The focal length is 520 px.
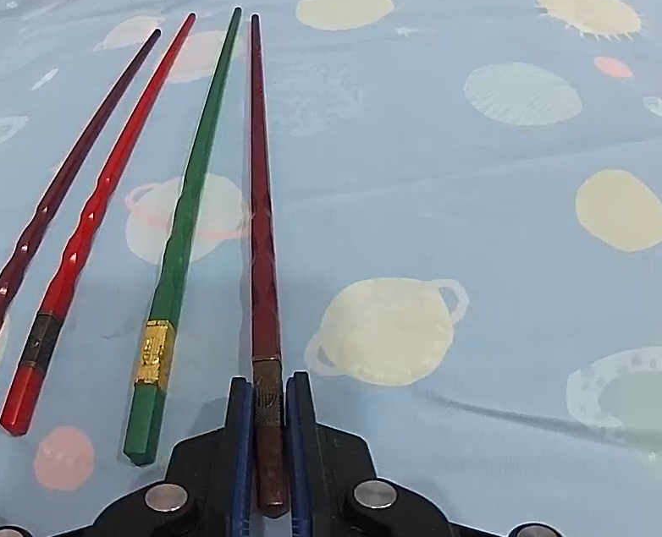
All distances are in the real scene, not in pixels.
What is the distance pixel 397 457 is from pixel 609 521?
0.06m

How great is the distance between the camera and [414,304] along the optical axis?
0.14 m

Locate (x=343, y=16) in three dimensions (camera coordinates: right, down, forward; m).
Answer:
(0.009, -0.130, 0.249)

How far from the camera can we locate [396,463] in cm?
11.6

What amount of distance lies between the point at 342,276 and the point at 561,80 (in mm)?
136

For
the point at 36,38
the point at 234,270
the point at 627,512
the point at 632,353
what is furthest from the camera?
the point at 36,38

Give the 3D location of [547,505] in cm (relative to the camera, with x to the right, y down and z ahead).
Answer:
(5.1, 5.4, 10.5)

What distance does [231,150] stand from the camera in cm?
19.0

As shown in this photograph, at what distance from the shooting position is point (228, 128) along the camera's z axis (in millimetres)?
199

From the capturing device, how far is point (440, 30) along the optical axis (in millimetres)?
232

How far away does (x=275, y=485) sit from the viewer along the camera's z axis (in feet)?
0.37

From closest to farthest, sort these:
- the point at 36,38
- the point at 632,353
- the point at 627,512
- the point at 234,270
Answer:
the point at 627,512 < the point at 632,353 < the point at 234,270 < the point at 36,38

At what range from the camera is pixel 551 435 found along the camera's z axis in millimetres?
115

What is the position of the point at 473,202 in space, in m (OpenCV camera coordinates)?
(0.046, -0.021, 0.163)

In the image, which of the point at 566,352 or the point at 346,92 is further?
the point at 346,92

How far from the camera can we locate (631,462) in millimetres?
107

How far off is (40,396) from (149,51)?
195 mm

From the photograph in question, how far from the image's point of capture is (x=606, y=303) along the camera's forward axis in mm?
135

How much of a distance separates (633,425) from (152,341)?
0.425ft

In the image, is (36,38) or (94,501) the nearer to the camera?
(94,501)

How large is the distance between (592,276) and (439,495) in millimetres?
77

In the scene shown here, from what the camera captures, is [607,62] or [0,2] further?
[0,2]

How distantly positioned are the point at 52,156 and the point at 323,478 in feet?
0.64
